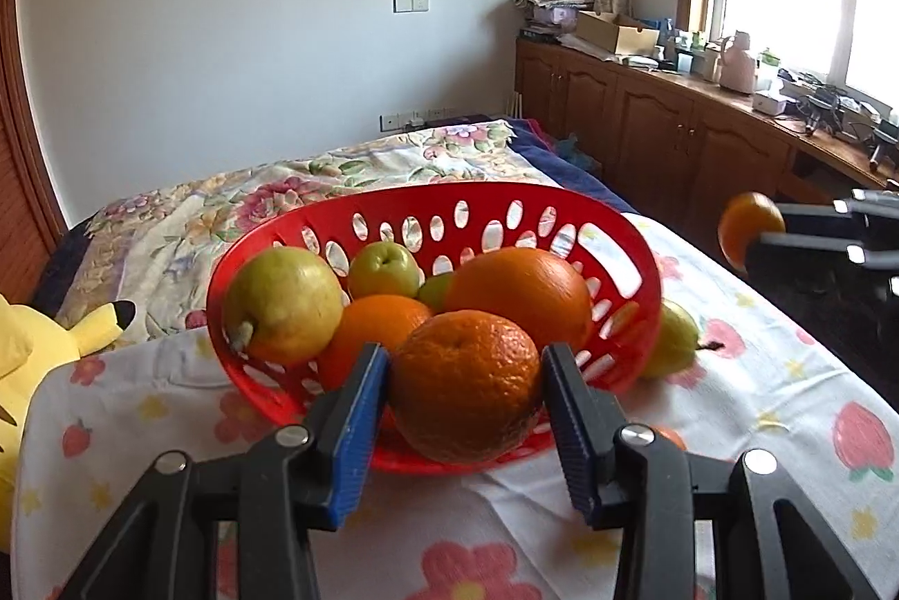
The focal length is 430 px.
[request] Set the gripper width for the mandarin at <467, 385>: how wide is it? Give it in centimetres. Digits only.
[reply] 4.0
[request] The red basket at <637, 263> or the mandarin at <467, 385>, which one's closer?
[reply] mandarin
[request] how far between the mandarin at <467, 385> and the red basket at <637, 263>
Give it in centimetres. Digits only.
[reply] 16.7
